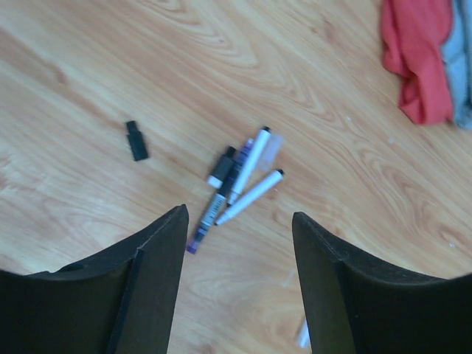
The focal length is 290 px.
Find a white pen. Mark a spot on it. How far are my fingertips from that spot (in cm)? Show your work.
Where the fingertips would meet: pixel (239, 215), depth ~ 14.9 cm
White pen: pixel (276, 176), depth ~ 28.3 cm
Ahead = object depth - fingertip depth = 28.3 - 14.9 = 13.4 cm
Right of the fingertips ~ 3.6 cm
Down from the fingertips ~ -2.1 cm
Distance = sqrt(ahead**2 + right**2 + down**2) = sqrt(13.4**2 + 3.6**2 + (-2.1)**2) = 14.0 cm
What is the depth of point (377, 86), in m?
0.335
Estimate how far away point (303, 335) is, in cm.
29.9
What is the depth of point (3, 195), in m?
0.219
